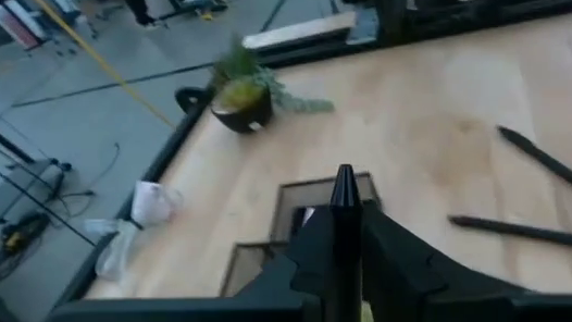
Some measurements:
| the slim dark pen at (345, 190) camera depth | 101 millimeters |
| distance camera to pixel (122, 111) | 3077 millimeters |
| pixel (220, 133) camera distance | 612 millimeters |
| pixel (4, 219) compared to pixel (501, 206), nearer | pixel (501, 206) |
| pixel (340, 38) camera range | 644 millimeters |
